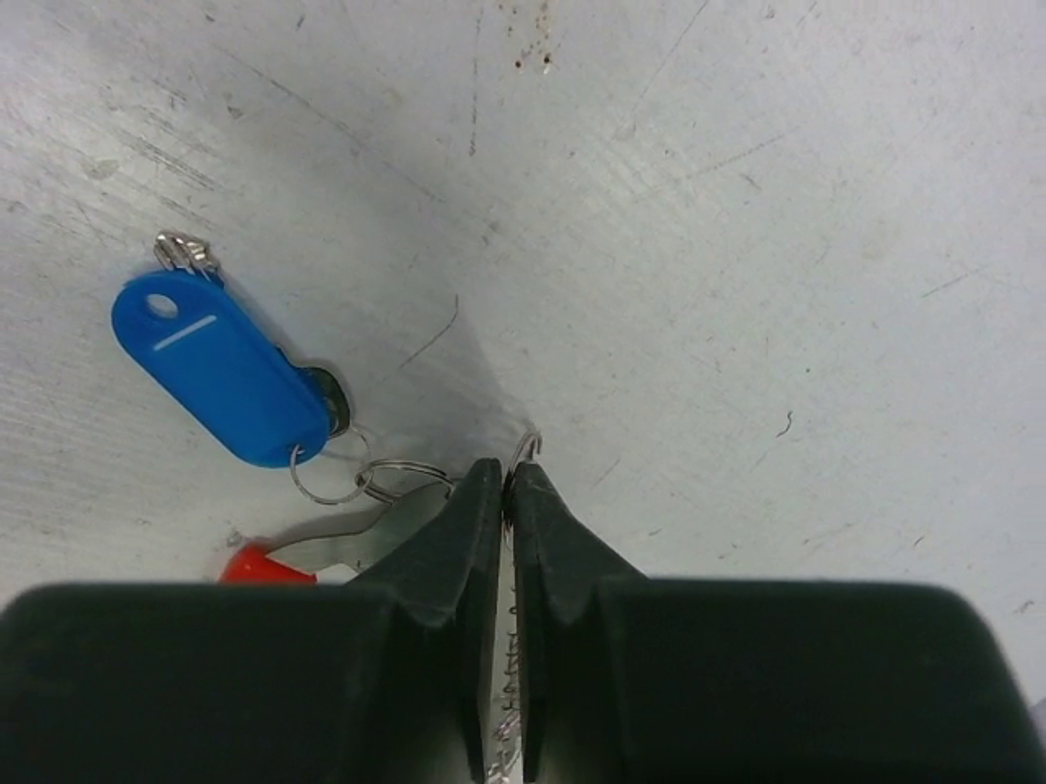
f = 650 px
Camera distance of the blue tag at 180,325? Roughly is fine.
The camera is 5 inches from the blue tag at 180,325.
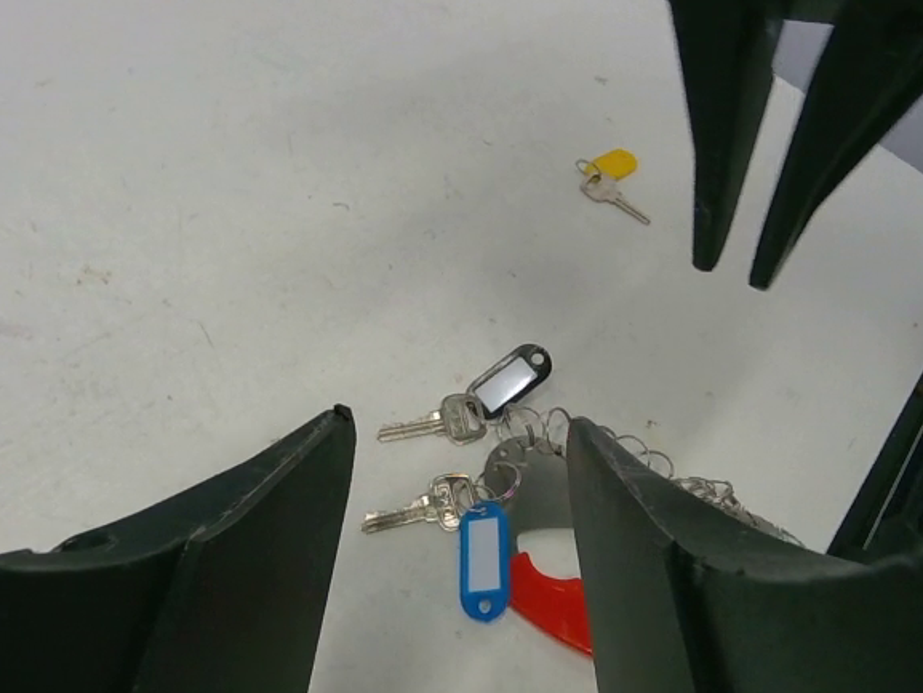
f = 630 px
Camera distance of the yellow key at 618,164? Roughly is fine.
The camera is 18 inches from the yellow key at 618,164.
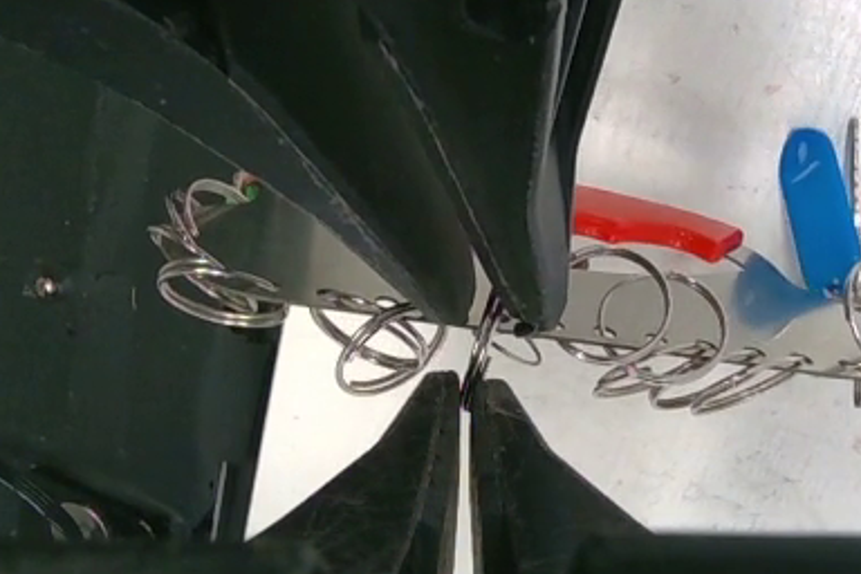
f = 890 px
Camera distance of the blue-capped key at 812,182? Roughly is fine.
The camera is 10 inches from the blue-capped key at 812,182.
